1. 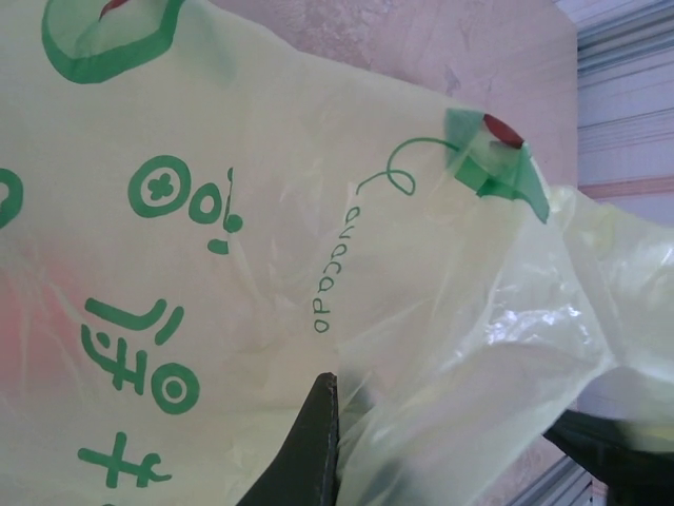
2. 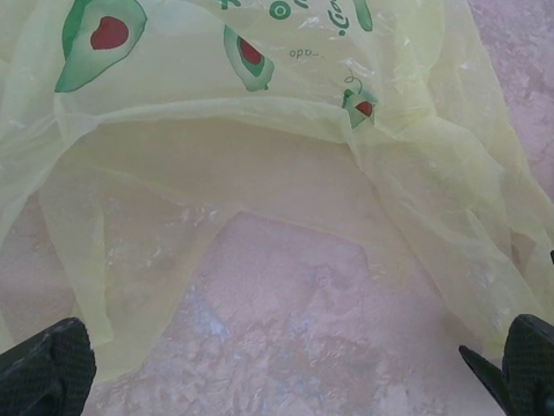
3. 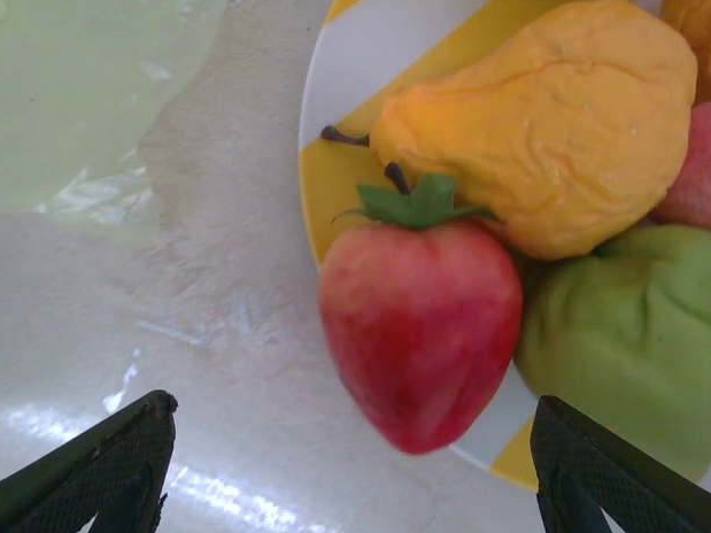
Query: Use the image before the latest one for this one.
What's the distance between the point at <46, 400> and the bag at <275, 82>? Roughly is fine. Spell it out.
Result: Twenty-two centimetres.
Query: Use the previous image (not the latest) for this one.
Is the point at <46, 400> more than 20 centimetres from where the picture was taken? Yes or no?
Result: No.
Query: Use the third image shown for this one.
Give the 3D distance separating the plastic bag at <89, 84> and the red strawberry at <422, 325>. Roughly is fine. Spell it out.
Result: Fifteen centimetres.
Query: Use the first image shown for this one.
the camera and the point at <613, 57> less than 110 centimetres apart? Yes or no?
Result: Yes.
